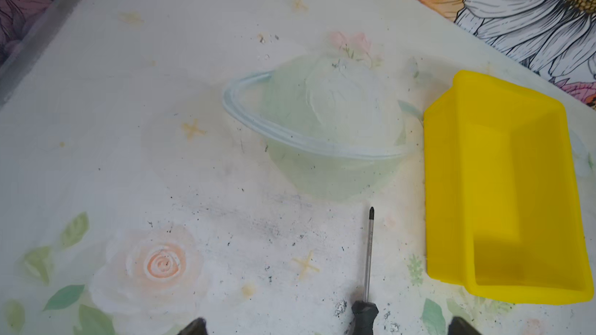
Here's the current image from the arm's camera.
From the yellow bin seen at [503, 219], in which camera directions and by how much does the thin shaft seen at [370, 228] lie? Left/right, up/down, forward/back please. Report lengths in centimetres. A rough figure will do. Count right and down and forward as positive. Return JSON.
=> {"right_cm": -21, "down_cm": 0, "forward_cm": -7}
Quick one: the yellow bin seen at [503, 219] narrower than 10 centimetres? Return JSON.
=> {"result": false}
